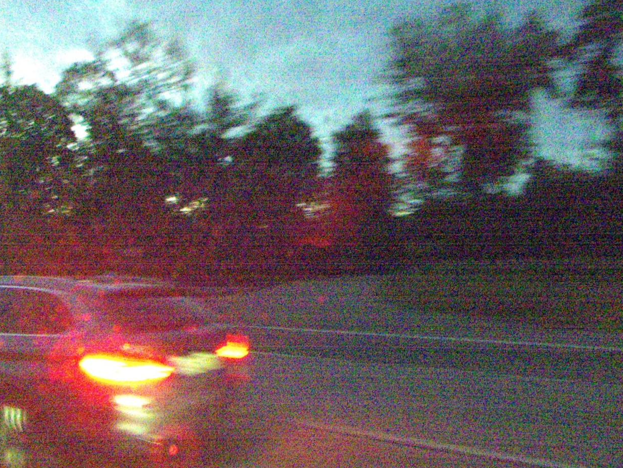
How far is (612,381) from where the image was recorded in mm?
7745

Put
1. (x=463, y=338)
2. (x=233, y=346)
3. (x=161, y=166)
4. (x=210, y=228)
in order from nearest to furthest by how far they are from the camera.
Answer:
(x=233, y=346) < (x=463, y=338) < (x=210, y=228) < (x=161, y=166)

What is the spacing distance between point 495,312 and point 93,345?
653 inches

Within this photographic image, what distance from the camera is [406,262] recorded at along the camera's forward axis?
48.5 metres

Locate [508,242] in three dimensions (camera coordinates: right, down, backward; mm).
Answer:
(21054, 1011, -57128)

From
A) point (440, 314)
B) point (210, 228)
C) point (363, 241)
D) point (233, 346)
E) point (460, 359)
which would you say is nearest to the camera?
point (233, 346)

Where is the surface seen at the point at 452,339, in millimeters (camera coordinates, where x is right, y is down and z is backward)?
(3340, 2454, -12326)

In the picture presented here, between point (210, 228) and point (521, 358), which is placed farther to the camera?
point (210, 228)

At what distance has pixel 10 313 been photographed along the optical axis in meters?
3.88

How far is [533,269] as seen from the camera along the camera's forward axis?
31.6 metres

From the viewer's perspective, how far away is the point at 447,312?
60.0ft

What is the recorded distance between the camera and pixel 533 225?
5462 cm

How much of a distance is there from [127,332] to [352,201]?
5684 cm

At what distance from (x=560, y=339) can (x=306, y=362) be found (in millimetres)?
7203

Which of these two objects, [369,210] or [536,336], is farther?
[369,210]

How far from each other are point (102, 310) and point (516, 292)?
1842 cm

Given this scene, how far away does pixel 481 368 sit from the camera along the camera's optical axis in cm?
866

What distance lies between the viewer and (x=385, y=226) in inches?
2337

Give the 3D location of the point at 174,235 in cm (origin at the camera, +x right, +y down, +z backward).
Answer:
(-1332, 7, -4714)

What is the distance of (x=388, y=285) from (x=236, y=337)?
23.9 metres

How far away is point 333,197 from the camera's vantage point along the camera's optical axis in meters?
64.5

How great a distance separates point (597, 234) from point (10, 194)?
5628cm

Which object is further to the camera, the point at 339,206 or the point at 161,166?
the point at 339,206
